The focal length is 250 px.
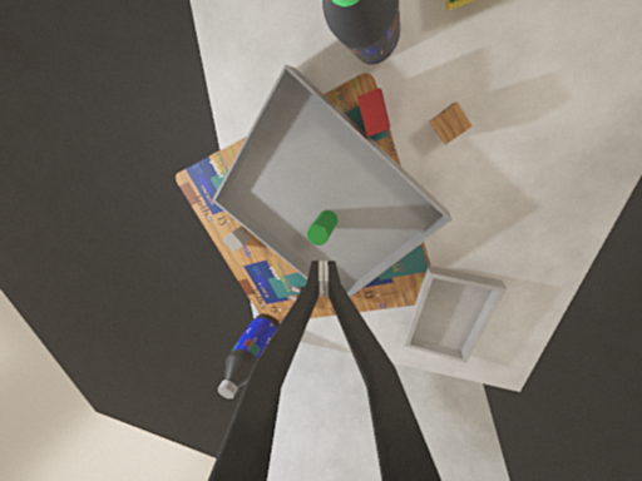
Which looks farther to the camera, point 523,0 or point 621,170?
point 621,170

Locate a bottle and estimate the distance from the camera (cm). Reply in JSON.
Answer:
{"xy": [365, 26], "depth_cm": 18.2}

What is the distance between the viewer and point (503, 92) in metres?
0.28

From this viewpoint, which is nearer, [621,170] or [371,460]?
[621,170]

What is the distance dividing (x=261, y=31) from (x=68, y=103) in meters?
2.05

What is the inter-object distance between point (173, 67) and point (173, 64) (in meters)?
0.01

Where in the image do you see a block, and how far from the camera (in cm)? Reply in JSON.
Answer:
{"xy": [374, 112], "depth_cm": 29.2}

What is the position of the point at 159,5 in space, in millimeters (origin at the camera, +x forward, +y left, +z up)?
(1184, 751, 1095)

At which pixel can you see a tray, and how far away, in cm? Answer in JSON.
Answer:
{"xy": [321, 175], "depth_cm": 37.9}

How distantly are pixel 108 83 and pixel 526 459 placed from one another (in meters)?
3.76

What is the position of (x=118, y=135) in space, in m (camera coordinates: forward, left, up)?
(1.592, 1.268, 0.656)

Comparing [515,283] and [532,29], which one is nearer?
[532,29]

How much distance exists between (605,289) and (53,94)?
10.673ft

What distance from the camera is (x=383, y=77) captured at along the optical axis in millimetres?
306

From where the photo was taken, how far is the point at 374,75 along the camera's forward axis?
0.31 meters

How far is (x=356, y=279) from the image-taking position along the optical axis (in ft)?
1.47

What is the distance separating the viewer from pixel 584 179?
296mm

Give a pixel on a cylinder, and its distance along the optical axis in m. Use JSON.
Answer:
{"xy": [322, 227], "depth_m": 0.349}

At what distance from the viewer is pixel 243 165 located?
1.336 feet

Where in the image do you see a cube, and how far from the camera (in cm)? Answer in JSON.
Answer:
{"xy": [237, 239], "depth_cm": 44.7}

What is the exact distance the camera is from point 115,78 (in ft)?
4.65

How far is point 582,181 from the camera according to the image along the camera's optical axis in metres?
0.30
